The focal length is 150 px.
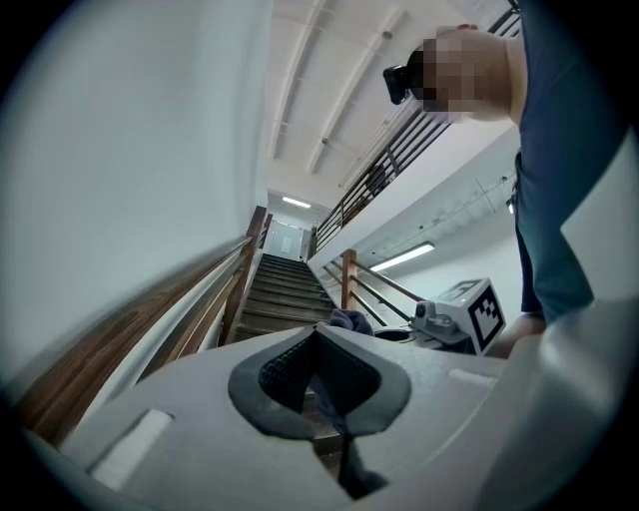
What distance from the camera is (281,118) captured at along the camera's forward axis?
3.029m

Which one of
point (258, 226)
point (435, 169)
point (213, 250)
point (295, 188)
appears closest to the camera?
point (213, 250)

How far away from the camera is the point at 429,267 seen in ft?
6.596

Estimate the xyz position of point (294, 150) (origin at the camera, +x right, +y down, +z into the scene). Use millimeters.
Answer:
(-757, -3179, 3980)

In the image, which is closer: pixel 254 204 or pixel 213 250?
pixel 213 250

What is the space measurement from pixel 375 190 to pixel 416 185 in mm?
999

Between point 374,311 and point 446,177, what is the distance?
1.368m

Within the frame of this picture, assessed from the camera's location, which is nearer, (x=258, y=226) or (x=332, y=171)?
(x=258, y=226)

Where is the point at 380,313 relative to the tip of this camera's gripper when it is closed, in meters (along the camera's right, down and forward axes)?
(1.207, 1.104, 2.626)

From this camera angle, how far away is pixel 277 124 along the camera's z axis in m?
3.170

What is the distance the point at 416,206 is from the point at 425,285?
1.433m

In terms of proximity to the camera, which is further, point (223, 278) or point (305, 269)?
point (305, 269)

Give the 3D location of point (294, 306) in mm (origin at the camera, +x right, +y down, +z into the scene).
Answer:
(-297, 613, 1715)

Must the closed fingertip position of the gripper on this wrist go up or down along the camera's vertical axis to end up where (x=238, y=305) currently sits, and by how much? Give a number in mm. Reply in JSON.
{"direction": "down", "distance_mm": 444}

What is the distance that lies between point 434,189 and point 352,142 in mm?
3733

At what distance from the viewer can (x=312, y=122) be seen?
10.529 feet

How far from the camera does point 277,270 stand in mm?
2618

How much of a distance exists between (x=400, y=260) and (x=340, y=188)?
12.781 feet

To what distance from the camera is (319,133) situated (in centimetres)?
348.0

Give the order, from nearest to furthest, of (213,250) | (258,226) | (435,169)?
(213,250) < (435,169) < (258,226)

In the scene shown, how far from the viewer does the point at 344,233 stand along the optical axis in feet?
7.380

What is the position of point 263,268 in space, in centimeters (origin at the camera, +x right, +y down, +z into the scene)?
(-96.3, 23.7, 249.5)

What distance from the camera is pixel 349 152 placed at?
390.3 cm

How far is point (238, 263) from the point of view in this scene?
45.70 inches

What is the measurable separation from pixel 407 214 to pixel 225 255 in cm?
152.0

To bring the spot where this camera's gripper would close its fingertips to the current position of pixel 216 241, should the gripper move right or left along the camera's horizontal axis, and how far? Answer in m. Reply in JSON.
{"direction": "left", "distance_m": 0.582}

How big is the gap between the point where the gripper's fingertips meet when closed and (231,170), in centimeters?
85.6
